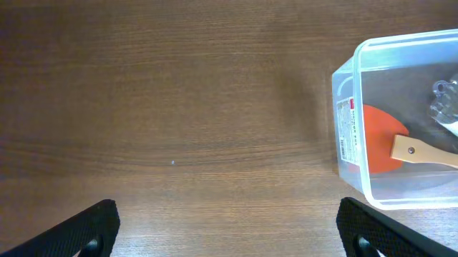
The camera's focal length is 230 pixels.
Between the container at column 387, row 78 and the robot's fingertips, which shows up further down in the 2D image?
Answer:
The robot's fingertips.
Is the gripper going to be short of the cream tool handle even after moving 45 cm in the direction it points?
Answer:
No.
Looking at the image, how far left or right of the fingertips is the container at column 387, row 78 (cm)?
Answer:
right: 23.4
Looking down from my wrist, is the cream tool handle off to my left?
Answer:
No.
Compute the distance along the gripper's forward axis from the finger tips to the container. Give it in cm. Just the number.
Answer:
27.0
